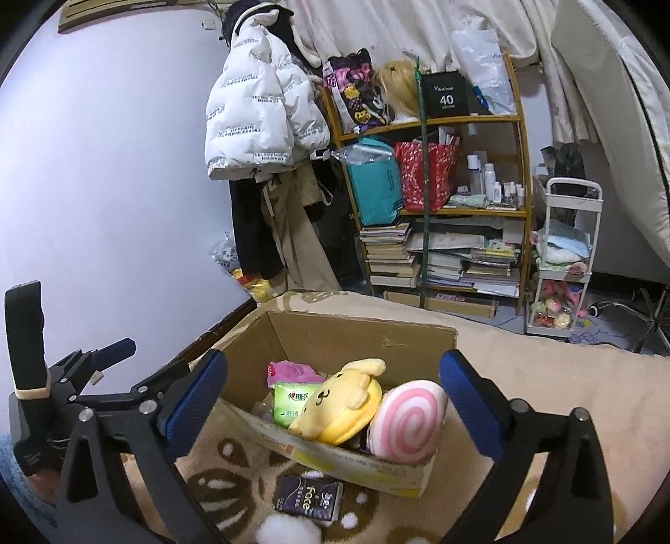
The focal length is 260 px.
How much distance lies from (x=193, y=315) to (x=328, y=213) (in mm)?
821

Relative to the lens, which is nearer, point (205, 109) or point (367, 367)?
point (367, 367)

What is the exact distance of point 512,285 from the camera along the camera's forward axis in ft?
2.73

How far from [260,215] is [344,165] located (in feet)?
1.28

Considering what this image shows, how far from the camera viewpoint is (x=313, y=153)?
86.9 centimetres

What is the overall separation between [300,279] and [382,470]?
109.6 centimetres

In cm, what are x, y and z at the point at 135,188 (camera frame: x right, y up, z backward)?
(-84.9, 38.4, -81.9)

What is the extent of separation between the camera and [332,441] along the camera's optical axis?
18.0cm

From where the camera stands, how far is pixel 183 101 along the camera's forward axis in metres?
0.87

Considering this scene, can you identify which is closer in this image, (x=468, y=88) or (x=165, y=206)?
(x=468, y=88)

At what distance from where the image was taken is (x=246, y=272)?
3.636 feet

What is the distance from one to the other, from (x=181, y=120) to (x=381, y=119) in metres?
0.92

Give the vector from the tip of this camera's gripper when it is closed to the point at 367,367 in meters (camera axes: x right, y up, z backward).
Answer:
(0.027, -0.038, -0.078)

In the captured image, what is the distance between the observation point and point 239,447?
266 mm

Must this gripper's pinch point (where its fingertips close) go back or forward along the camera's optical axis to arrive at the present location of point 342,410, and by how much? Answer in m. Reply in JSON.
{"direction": "forward", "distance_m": 0.059}

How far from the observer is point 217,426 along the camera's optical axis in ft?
0.99

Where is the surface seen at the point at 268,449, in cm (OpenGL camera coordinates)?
(-8.0, -21.0, -25.8)

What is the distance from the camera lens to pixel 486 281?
89.9 centimetres

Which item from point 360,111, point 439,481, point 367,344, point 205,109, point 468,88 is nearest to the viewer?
point 439,481

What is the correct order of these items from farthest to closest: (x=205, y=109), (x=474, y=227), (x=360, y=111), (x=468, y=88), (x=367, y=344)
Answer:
(x=205, y=109)
(x=474, y=227)
(x=360, y=111)
(x=468, y=88)
(x=367, y=344)

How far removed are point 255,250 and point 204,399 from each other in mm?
1025

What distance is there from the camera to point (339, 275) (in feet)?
3.99

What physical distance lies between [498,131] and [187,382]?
1178mm

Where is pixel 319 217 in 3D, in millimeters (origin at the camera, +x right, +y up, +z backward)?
(-63, 268, -1124)

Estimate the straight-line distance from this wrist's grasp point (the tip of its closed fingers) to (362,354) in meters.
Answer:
0.18

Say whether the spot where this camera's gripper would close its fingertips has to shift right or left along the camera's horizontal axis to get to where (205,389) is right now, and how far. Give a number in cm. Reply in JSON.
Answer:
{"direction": "left", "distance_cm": 5.0}

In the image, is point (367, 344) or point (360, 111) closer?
point (367, 344)
